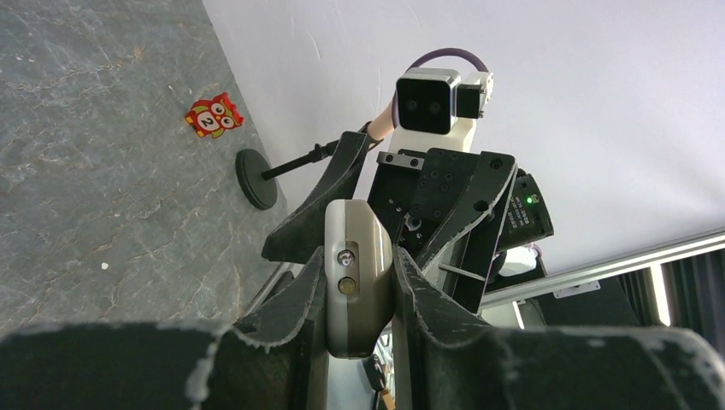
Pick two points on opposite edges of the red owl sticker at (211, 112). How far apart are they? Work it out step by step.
Real span ≈ 5.1 cm
Edge pixels: (205, 100), (222, 133)
Span in pixels = √((222 − 205)² + (133 − 100)²) = 37 px
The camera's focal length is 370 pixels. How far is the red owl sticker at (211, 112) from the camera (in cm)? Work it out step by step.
Depth = focal length × real span / span in pixels = 370 × 5.1 / 37 = 51.0 cm
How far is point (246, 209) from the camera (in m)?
0.615
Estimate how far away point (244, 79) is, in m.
0.775
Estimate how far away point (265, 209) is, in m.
0.666
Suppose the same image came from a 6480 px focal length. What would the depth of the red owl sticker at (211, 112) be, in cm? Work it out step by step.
Depth = focal length × real span / span in pixels = 6480 × 5.1 / 37 = 893.2 cm
